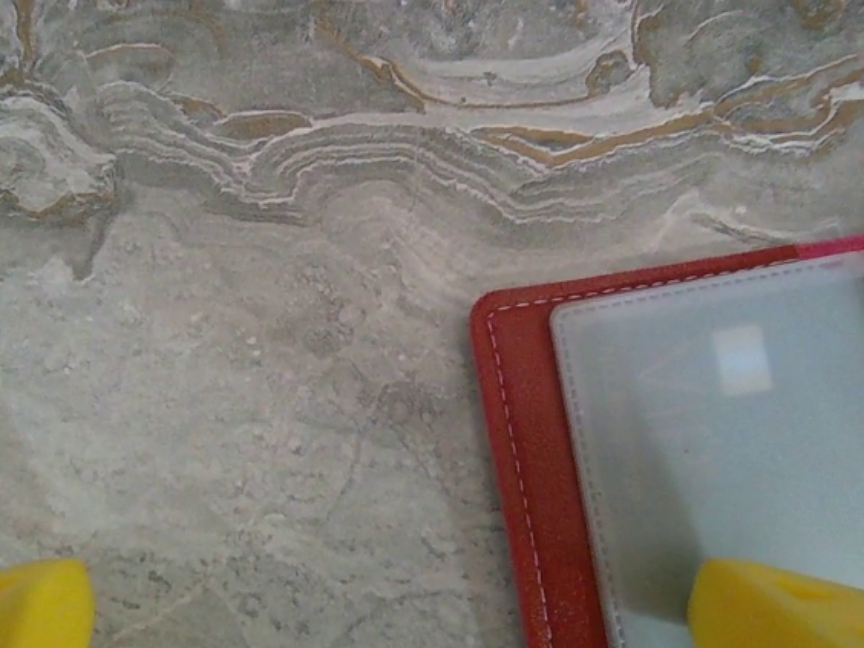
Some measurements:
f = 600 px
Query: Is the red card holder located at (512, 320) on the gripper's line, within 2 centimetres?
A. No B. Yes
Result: A
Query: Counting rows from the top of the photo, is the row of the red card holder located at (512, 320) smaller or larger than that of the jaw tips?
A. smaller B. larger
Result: A
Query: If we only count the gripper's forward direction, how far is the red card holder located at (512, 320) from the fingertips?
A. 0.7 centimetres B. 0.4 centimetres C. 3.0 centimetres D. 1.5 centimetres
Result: C
